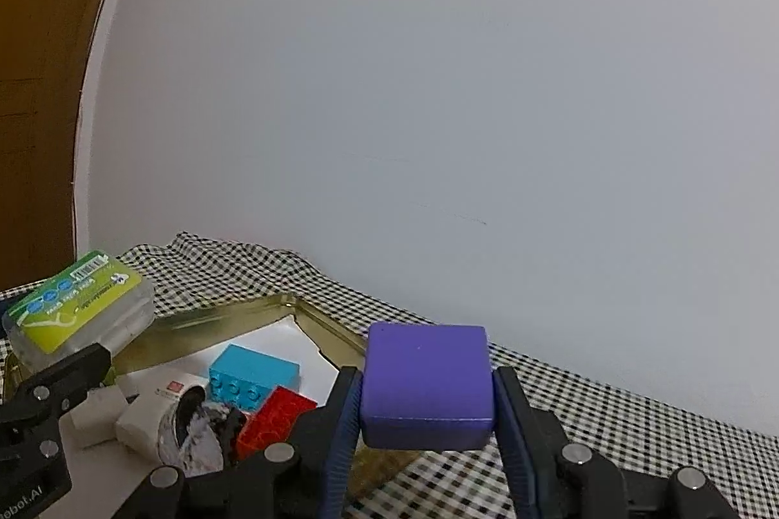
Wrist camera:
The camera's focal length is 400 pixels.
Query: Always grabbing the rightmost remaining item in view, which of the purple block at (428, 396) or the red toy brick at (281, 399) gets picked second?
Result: The red toy brick
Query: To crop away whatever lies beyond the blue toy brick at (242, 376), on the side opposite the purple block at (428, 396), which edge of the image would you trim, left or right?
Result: Left
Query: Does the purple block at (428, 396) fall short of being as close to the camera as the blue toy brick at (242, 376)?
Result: No
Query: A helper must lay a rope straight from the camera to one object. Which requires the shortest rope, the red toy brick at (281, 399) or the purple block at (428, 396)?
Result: The purple block
